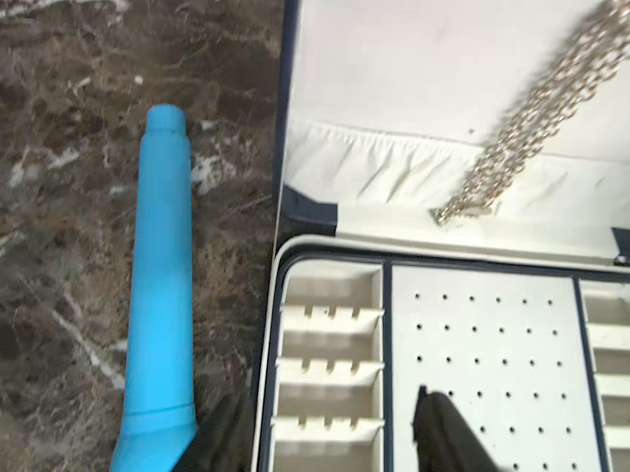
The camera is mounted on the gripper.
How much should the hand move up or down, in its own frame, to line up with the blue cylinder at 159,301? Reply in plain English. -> Shift 6.6 centimeters down.
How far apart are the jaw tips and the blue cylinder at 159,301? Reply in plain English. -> Around 15.8 centimeters to the blue cylinder at 159,301.
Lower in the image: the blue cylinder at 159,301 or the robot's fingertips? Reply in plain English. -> In the image, the robot's fingertips appear lower than the blue cylinder at 159,301.
